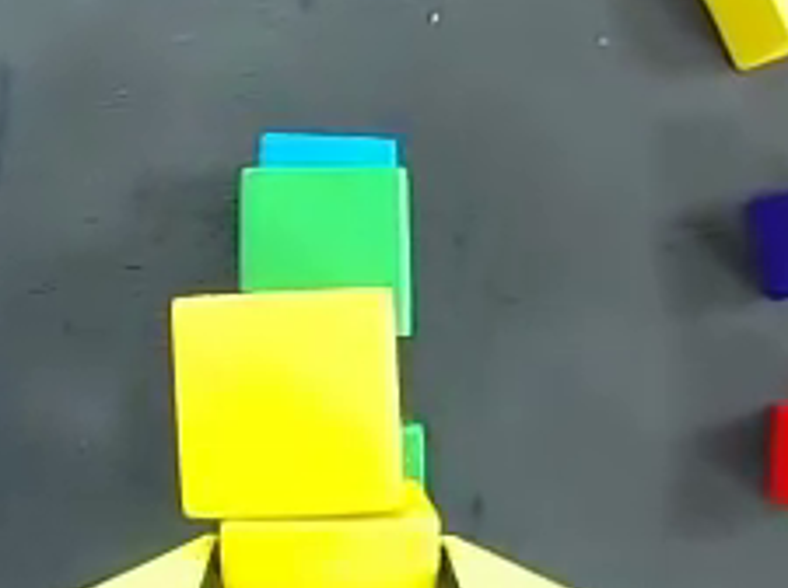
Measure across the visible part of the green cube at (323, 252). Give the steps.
Physical span ≈ 2.9 cm
Opposite edges: (239, 252), (408, 252)
Span in pixels = 408 - 239 = 169 px
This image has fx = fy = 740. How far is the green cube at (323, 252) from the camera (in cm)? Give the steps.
Distance = focal length · physical span / span in pixels = 740 · 2.9 / 169 = 12.7 cm
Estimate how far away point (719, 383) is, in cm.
18.8
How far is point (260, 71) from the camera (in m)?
0.191
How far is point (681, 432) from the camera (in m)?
0.186
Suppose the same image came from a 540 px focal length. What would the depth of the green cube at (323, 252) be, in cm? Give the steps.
Distance = focal length · physical span / span in pixels = 540 · 2.9 / 169 = 9.3 cm
